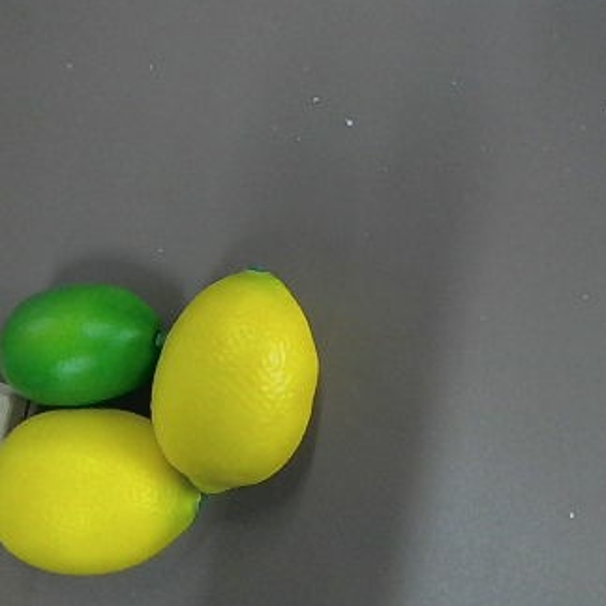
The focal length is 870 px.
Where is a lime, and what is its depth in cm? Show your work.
Position in the image: (79, 342)
Opposite edges: (0, 345), (158, 345)
Size in pixels = 158 − 0 = 158 px
Physical size ≈ 6.4 cm
Depth = focal length × physical size / size in pixels = 870 × 6.4 / 158 = 35.2 cm
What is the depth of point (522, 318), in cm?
38.7
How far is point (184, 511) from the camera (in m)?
0.365
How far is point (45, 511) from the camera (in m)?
0.346
